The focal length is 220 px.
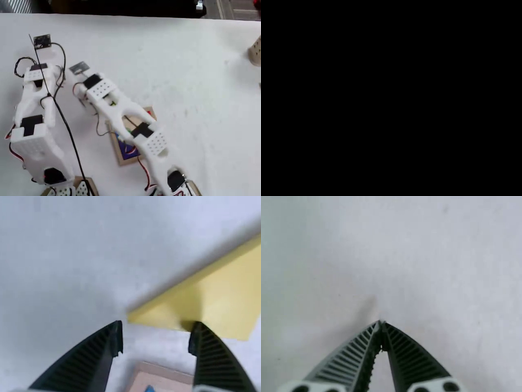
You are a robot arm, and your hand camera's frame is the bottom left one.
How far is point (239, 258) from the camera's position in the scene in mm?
128

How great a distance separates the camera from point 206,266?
14.0cm

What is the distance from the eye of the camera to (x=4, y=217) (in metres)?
0.131

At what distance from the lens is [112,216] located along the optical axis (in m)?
0.132

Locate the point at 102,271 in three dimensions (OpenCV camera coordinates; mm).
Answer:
(-18, -15, 144)

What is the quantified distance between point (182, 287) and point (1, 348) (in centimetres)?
14.5

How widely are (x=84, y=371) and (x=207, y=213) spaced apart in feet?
0.351

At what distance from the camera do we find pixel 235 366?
0.304ft

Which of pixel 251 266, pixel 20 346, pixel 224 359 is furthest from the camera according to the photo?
pixel 20 346

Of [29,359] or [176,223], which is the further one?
[29,359]

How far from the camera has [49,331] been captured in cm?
16.3

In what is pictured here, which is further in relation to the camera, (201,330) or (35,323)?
(35,323)

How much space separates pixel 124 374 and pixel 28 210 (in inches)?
5.24

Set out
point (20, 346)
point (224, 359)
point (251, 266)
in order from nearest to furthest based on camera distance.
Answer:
point (224, 359), point (251, 266), point (20, 346)

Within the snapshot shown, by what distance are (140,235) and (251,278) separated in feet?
0.230

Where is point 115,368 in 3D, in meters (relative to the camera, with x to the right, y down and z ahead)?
(-0.012, 0.058, 0.173)

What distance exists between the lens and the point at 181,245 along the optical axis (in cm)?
13.6

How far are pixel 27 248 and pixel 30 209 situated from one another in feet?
0.078

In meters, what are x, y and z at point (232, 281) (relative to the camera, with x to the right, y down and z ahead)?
(0.061, -0.007, 0.134)

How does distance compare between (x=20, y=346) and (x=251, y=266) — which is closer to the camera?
(x=251, y=266)

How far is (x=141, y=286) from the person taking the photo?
14.6 cm

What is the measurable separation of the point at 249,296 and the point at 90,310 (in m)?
0.102

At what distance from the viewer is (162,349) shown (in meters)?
0.166
